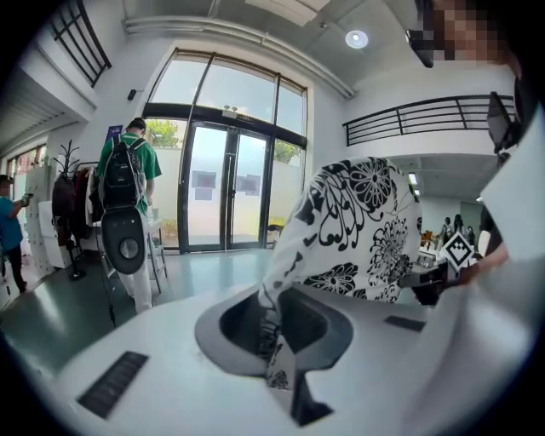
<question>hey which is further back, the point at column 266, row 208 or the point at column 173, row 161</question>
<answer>the point at column 266, row 208</answer>
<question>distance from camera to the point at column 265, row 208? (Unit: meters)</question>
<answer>2.51 metres</answer>
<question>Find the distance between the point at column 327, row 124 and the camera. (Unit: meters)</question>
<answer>2.61 metres</answer>
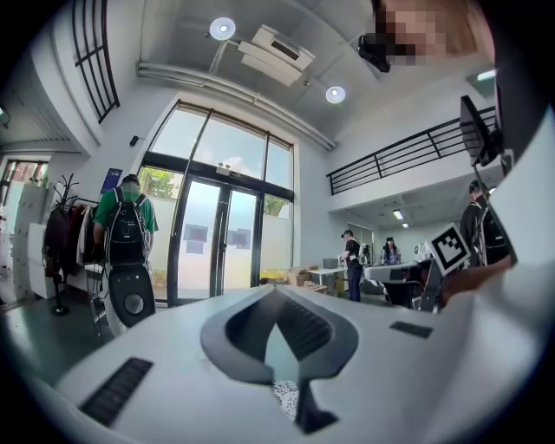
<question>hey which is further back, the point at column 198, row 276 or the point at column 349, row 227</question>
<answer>the point at column 349, row 227</answer>
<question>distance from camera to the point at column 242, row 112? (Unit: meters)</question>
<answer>2.57 metres</answer>
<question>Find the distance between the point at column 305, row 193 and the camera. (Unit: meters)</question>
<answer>3.17 metres</answer>
